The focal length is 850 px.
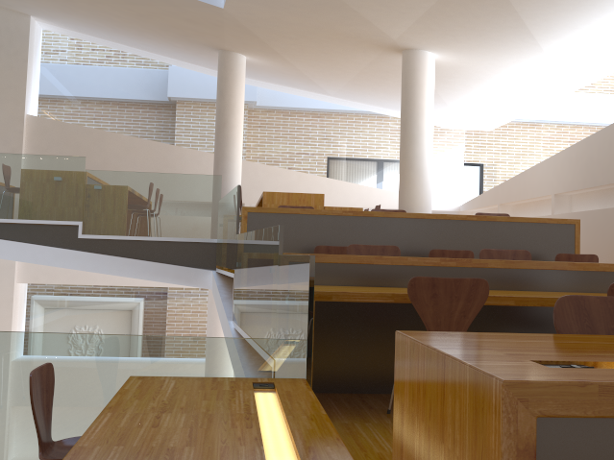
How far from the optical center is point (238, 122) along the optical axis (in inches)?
509

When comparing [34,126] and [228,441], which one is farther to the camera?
[34,126]

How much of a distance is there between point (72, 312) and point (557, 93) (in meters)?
8.74

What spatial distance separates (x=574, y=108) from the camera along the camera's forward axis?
408 inches

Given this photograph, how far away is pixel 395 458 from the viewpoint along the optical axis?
187cm

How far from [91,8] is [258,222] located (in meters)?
6.26

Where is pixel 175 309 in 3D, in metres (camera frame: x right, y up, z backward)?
(-2.26, -1.37, -14.81)

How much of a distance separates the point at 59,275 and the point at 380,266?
34.5 feet

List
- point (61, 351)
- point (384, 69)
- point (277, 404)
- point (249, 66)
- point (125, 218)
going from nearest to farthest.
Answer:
point (277, 404) < point (61, 351) < point (125, 218) < point (384, 69) < point (249, 66)

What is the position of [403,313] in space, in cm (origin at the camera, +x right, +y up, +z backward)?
(55, -48, -491)

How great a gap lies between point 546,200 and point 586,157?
6.14ft

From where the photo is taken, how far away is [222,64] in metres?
12.9

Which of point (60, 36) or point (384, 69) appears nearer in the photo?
point (384, 69)

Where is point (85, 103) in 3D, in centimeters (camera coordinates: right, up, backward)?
(-384, 220, -1477)

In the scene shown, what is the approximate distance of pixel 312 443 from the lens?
250 cm

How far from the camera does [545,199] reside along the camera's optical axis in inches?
454

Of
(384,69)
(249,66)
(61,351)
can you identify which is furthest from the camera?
(249,66)

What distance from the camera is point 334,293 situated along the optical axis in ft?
13.6

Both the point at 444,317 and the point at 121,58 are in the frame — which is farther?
the point at 121,58

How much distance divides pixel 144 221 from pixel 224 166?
2.91 metres

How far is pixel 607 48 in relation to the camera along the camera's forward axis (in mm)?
9451

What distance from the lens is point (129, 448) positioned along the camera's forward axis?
2367 mm

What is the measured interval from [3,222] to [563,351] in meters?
9.34
